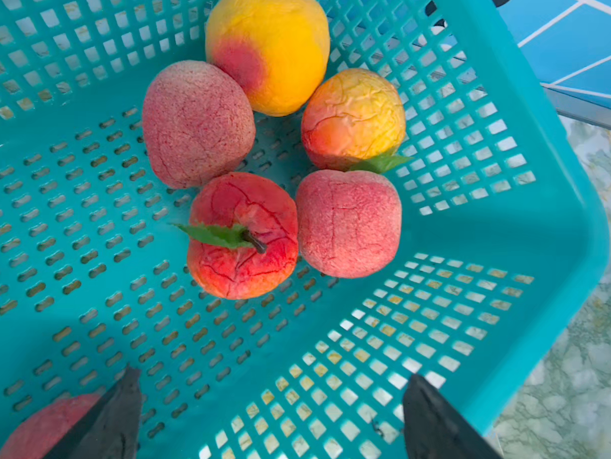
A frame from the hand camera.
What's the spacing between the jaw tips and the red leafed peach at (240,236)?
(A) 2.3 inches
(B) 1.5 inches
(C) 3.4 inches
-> C
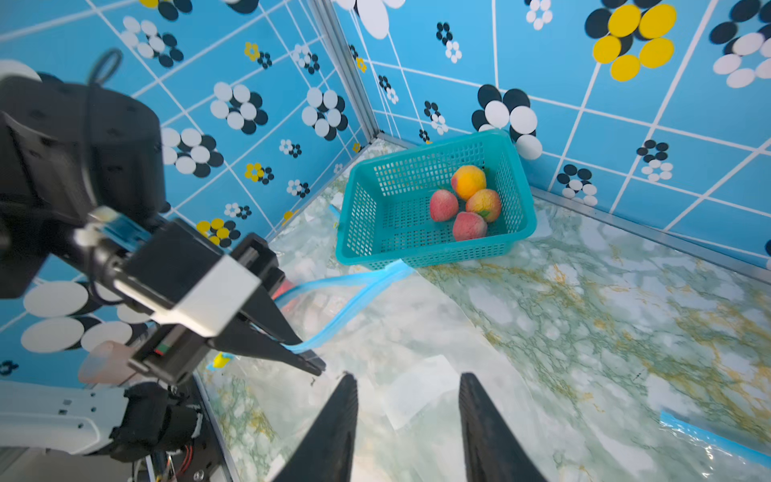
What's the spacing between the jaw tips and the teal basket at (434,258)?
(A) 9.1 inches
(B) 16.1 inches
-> B
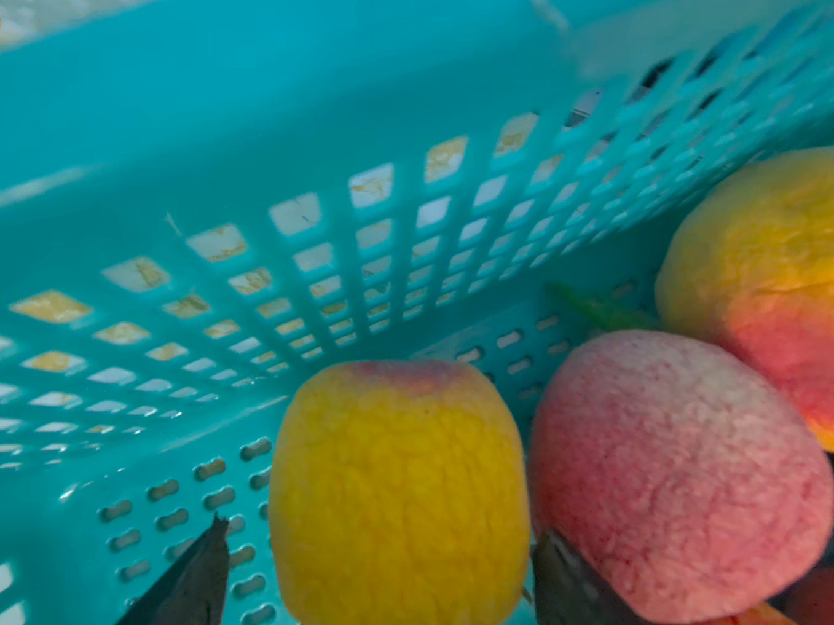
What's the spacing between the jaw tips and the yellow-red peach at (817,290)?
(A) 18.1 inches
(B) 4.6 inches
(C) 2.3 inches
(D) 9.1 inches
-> B
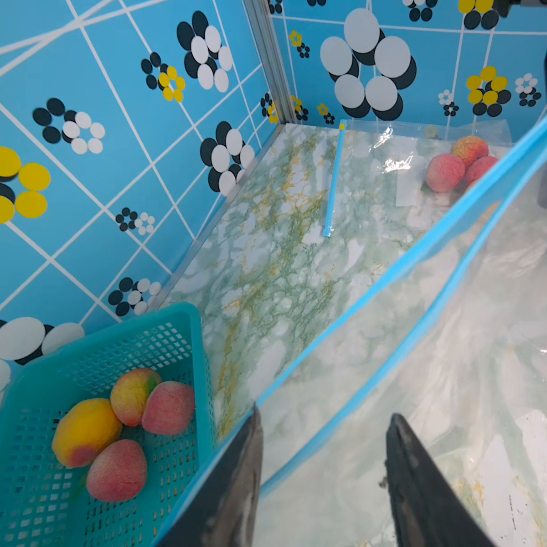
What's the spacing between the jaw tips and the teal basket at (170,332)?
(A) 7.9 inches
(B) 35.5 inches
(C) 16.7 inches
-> C
